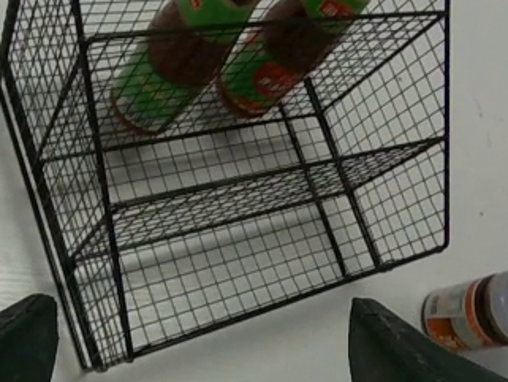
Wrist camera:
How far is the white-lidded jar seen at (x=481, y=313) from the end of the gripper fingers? About 42.4 cm.
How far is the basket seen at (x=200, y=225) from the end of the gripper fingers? About 34.7 cm.
